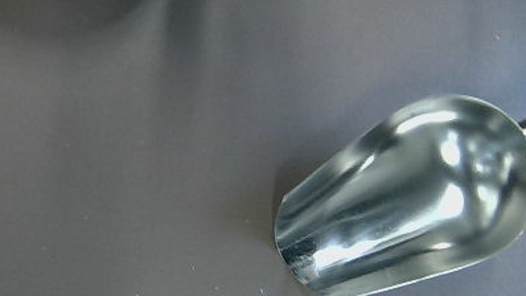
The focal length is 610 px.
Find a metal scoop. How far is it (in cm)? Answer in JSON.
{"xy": [434, 192], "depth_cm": 35.4}
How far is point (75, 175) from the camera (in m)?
0.376
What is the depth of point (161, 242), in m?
0.372
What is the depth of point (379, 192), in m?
0.355
